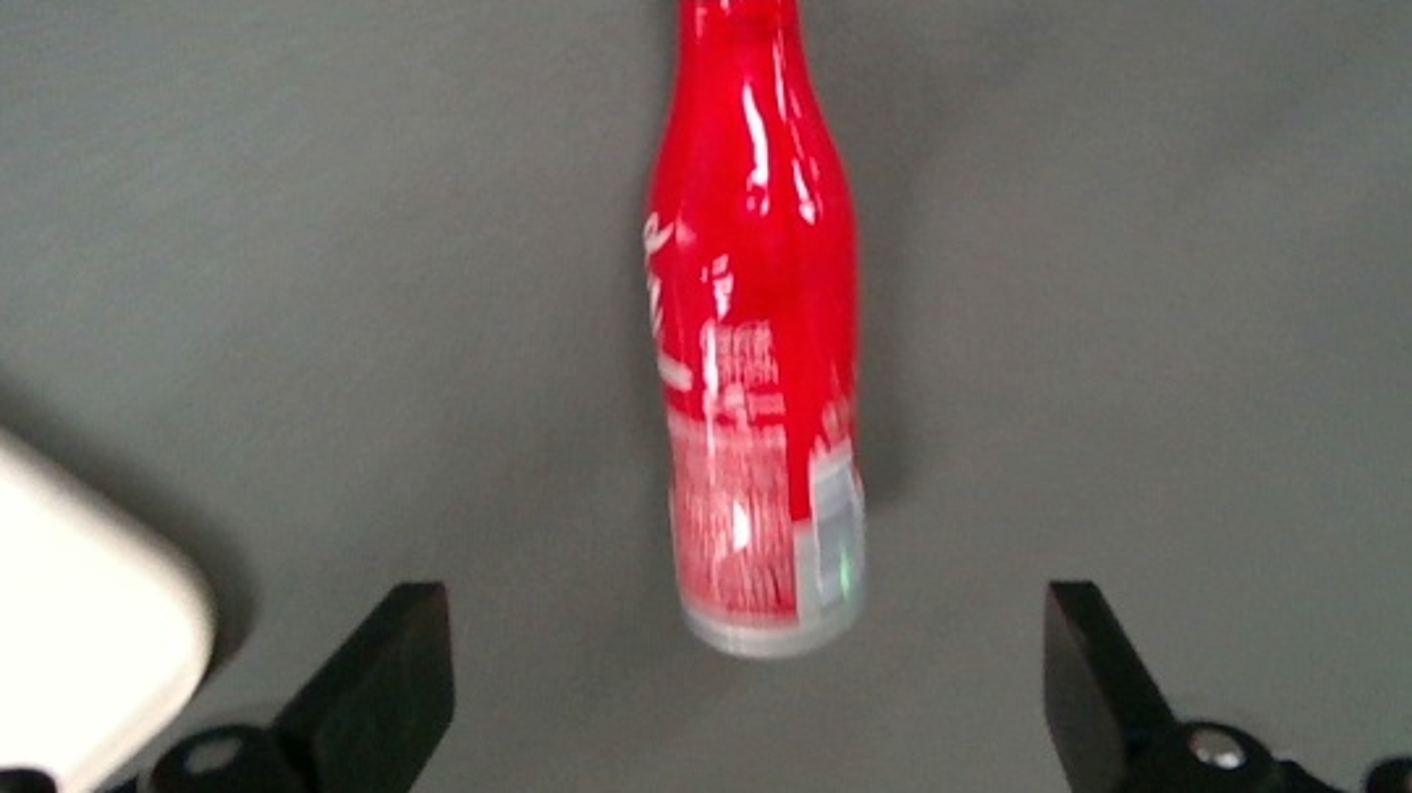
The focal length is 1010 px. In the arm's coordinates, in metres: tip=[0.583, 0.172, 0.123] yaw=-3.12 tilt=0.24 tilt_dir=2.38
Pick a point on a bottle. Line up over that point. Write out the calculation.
Bottle: at (750, 362)
Spot straight below the gripper: (696, 387)
Gap right in the image ~ 0.012 m
Gap up in the image ~ 0.007 m
Image right, in the arm's axes = (cos(yaw), sin(yaw)) = (cos(-3.12), sin(-3.12)) = (-1.000, -0.022)
Image up, in the arm's axes = (-sin(yaw), cos(yaw)) = (0.022, -1.000)
Move = gap right * image right + gap up * image up = 0.012 * (-1.000, -0.022) + 0.007 * (0.022, -1.000) = (-0.012, -0.007) m
New position = tip + move = (0.583, 0.172) + (-0.012, -0.007) = (0.571, 0.165) m
Length of the move = sqrt((-0.012)**2 + (-0.007)**2) = 0.014 m
Already lined up (within 0.02 m)? 0.014 < 0.02, so yes
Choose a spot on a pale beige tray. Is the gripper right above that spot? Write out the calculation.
Pale beige tray: at (56, 608)
Spot straight below the gripper: (696, 387)
Gap right in the image ~ -0.167 m
Gap up in the image ~ -0.065 m
Image right, in the arm's axes = (cos(yaw), sin(yaw)) = (cos(-3.12), sin(-3.12)) = (-1.000, -0.022)
Image up, in the arm's axes = (-sin(yaw), cos(yaw)) = (0.022, -1.000)
Move = gap right * image right + gap up * image up = -0.167 * (-1.000, -0.022) + (-0.065) * (0.022, -1.000) = (0.166, 0.069) m
New position = tip + move = (0.583, 0.172) + (0.166, 0.069) = (0.749, 0.241) m
Length of the move = sqrt(0.166**2 + 0.069**2) = 0.180 m
Lined up (within 0.02 m)? 0.180 >= 0.02, so no
